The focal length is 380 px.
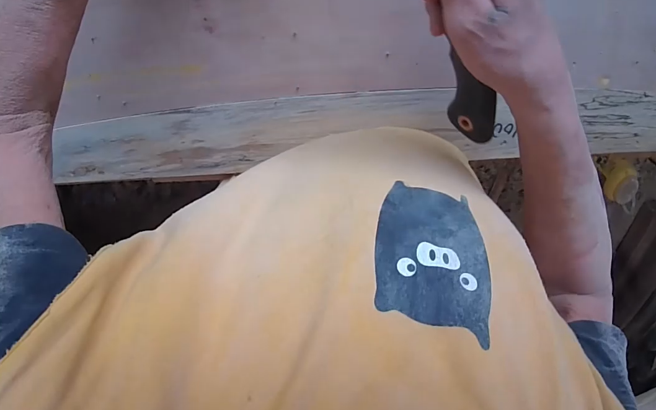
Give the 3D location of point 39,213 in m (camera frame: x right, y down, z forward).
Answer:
(-0.171, 0.010, 0.180)

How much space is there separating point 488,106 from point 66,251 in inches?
12.00

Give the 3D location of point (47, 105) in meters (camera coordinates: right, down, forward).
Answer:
(-0.210, -0.071, 0.222)

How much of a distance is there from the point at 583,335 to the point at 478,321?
136 millimetres

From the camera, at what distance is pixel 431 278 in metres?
0.200

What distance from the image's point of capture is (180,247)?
0.203 m

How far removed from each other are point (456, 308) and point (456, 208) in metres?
0.083

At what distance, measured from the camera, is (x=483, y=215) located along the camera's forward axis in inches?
9.91

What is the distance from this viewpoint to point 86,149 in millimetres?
416

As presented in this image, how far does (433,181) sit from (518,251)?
84mm

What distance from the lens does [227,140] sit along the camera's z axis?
407 mm

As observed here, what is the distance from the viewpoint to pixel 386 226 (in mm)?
225

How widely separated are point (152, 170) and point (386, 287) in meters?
0.357

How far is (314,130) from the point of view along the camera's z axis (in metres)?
0.394

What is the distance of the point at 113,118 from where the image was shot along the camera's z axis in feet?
1.266

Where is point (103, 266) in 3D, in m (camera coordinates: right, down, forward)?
(-0.115, 0.034, 0.171)

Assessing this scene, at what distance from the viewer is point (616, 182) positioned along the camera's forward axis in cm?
113.6
